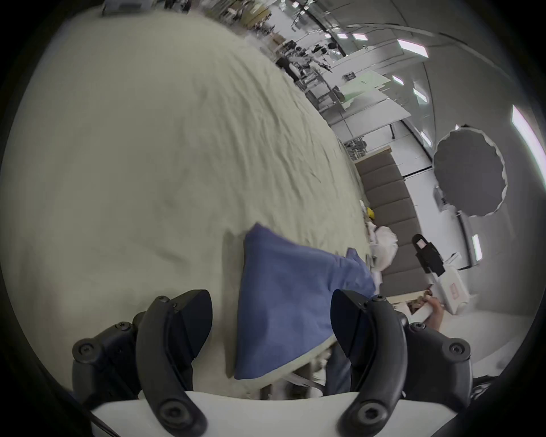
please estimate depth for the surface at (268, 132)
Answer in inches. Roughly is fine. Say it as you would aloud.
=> ten inches
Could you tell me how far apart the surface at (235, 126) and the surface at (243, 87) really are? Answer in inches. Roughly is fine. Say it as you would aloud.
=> six inches
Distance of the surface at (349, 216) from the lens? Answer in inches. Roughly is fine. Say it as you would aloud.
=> twenty-one inches
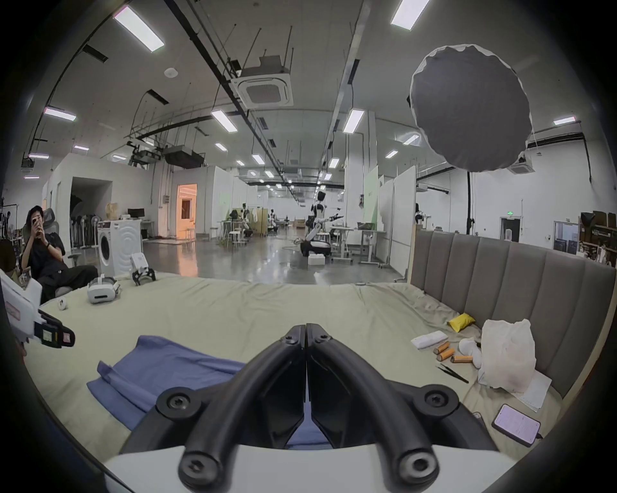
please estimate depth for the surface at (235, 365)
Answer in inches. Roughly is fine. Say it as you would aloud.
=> fifteen inches
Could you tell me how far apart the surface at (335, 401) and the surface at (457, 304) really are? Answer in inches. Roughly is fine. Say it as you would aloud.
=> thirty-four inches
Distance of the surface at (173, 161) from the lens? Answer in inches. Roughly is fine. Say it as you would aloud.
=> two hundred five inches
